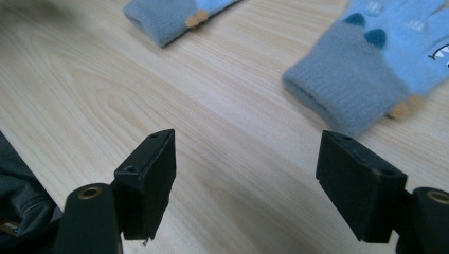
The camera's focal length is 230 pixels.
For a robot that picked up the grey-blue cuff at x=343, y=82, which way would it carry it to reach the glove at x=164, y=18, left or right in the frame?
left
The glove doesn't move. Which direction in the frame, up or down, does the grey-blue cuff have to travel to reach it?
up
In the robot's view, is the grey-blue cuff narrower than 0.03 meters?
no
